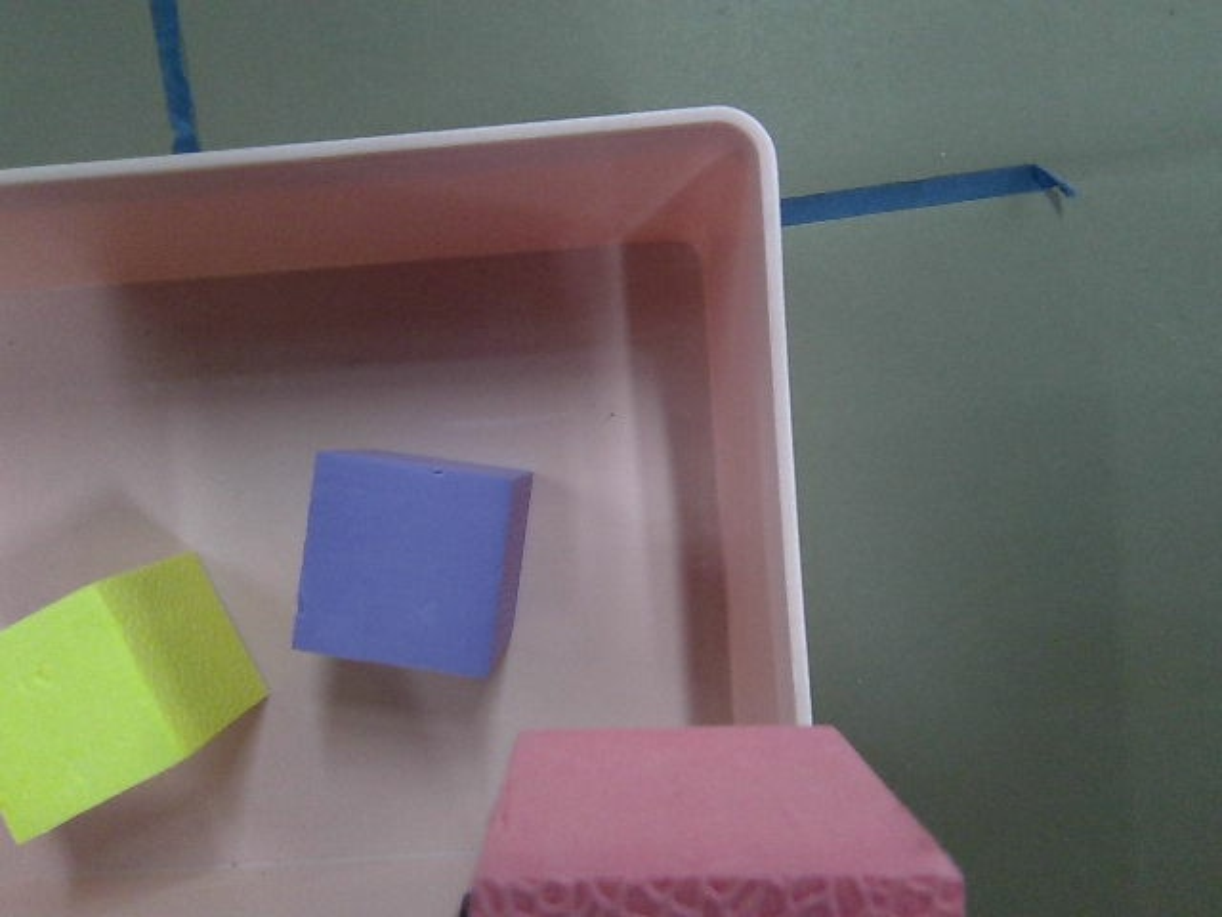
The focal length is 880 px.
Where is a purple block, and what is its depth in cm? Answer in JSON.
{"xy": [413, 539], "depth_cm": 26.6}
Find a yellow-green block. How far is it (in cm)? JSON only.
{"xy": [128, 669], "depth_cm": 27.1}
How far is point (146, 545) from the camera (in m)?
0.328
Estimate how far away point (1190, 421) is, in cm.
32.1
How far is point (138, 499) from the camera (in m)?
0.328
